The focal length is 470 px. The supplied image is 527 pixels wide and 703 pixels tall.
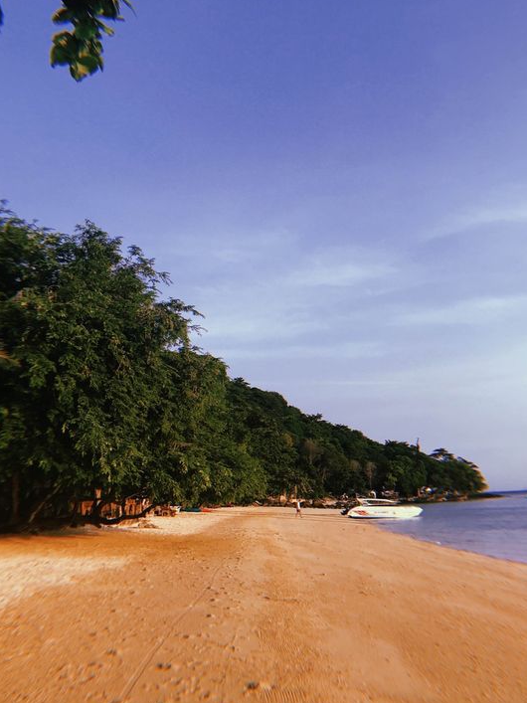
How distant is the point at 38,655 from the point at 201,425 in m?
17.1

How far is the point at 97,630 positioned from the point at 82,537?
40.5 ft

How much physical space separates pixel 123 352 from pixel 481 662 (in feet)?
40.4

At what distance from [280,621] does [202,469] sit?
11064 mm

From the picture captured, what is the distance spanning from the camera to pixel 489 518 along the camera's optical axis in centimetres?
5531

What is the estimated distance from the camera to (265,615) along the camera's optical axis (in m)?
8.36

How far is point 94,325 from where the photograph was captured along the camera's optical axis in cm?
1506

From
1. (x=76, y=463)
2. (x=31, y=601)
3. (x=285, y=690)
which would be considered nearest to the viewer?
(x=285, y=690)

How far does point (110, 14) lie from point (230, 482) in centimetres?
2358

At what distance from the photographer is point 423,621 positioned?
8643mm

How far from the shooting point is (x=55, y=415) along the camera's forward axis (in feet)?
46.3

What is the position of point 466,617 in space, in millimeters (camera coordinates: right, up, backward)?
(3802, -4961, -9184)

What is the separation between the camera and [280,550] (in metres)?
19.2

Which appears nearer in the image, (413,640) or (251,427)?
(413,640)

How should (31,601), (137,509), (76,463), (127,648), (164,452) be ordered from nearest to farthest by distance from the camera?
(127,648)
(31,601)
(76,463)
(164,452)
(137,509)

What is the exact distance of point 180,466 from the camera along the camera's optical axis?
18.4 metres

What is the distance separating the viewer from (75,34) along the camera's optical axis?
2.52m

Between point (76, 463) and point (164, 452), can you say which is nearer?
point (76, 463)

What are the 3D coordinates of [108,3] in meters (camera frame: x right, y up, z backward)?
(-0.86, 1.94, -2.54)

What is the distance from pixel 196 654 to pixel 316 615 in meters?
3.07

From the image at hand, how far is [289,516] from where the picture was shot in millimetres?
51115

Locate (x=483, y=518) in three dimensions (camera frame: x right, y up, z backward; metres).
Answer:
(25.26, -19.04, -55.60)

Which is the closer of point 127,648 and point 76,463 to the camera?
point 127,648
